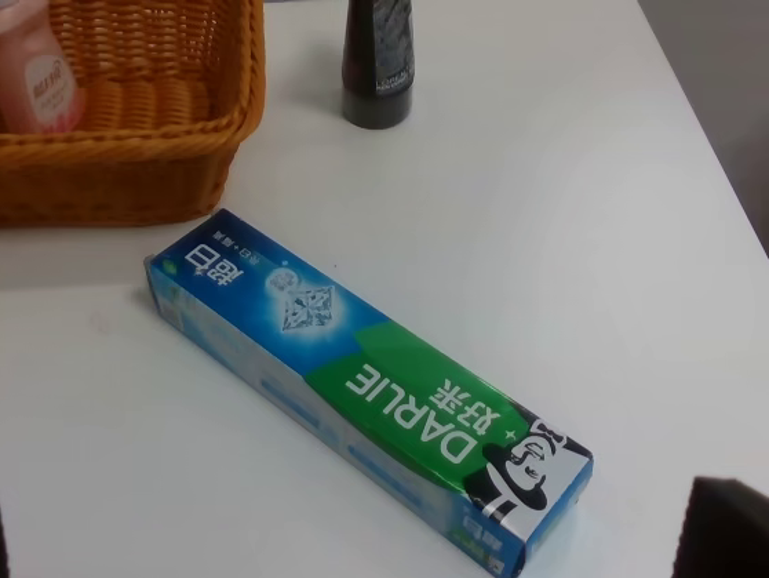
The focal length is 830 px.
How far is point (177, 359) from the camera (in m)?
0.450
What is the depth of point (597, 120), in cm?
55.7
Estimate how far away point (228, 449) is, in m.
0.417
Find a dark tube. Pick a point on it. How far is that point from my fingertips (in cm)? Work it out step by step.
Where the fingertips would meet: at (358, 550), depth ≈ 12.0 cm
Dark tube: at (379, 62), depth ≈ 51.5 cm
Ahead = object depth - fingertip depth = 51.5 - 12.0 = 39.5 cm
Right of the fingertips ≈ 2.9 cm
Down from the fingertips ≈ -19.9 cm
Straight-line distance = √(ahead² + right² + down²) = √(39.5² + 2.9² + (-19.9)²) = 44.3 cm
